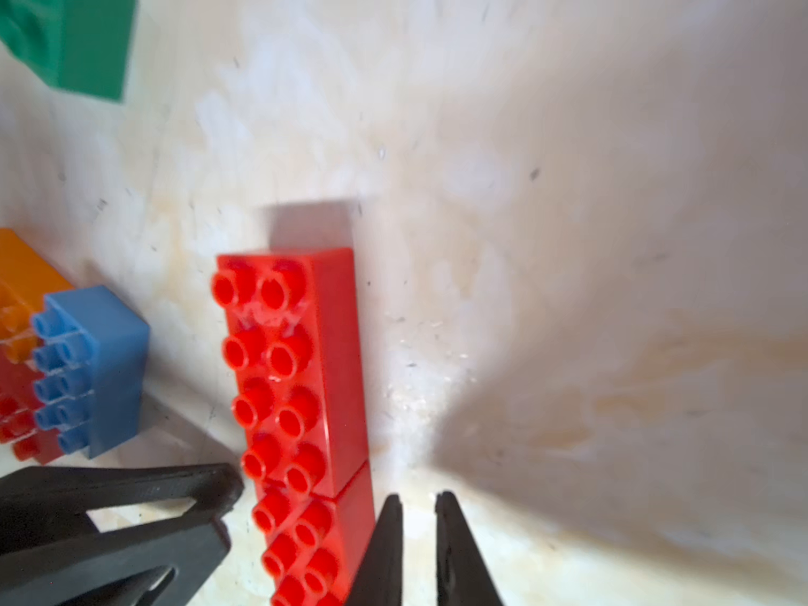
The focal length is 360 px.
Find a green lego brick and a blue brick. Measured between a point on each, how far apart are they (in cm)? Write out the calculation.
Green lego brick: at (68, 38), depth ≈ 10.5 cm
Blue brick: at (93, 355), depth ≈ 13.7 cm
Offset in the image plane ≈ 9.2 cm
Depth offset = 13.7 − 10.5 = 3.2 cm
Distance = √(offset in the image plane² + depth offset²) = √(9.2² + 3.2²) = 9.7 cm
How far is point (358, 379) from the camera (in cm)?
11.0
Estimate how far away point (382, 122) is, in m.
0.092
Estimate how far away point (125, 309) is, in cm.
15.1
